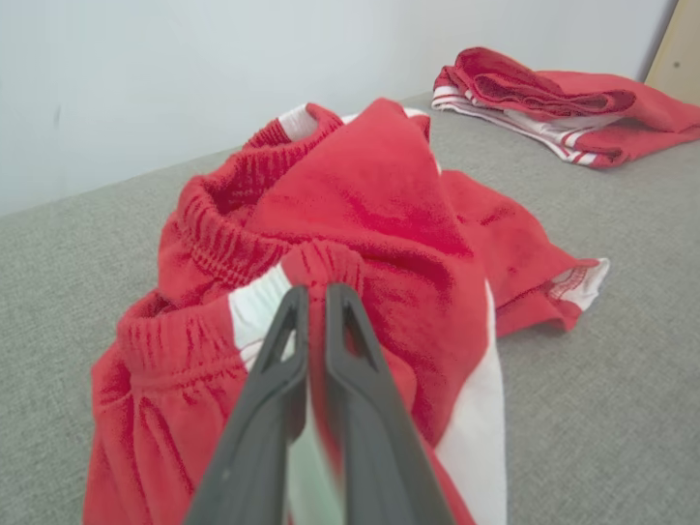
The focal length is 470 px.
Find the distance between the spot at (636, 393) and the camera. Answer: approximately 193 millimetres
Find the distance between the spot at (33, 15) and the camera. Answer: approximately 349 millimetres
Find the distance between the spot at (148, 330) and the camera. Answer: approximately 128 millimetres
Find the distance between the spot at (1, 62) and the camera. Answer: approximately 348 millimetres
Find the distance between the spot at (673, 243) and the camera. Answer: approximately 291 millimetres
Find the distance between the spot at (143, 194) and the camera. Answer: approximately 266 millimetres
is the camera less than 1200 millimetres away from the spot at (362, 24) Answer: yes
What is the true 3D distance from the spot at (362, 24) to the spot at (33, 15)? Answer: approximately 349 millimetres
